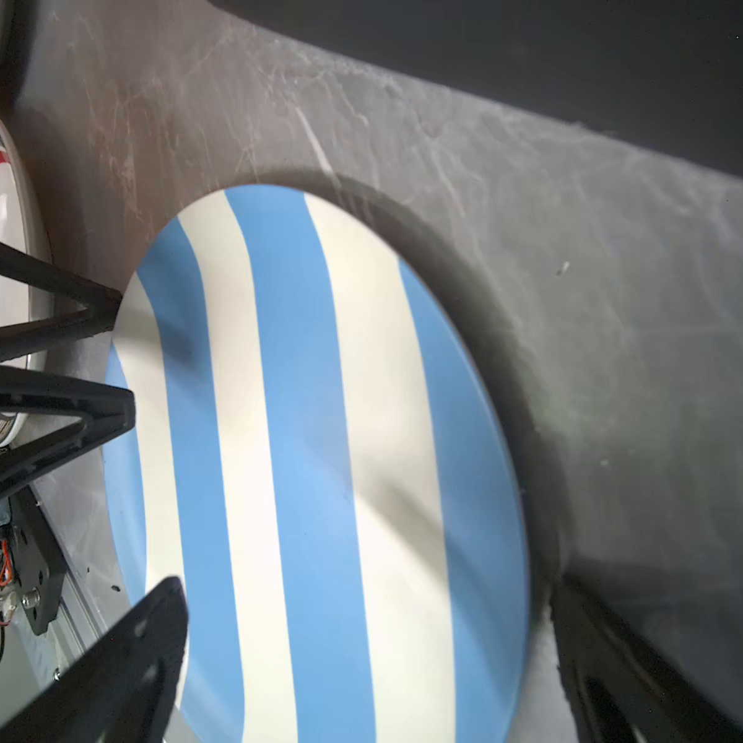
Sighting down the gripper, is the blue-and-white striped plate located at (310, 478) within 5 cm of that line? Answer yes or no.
Yes.

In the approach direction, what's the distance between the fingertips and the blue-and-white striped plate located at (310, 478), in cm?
4.5 cm.

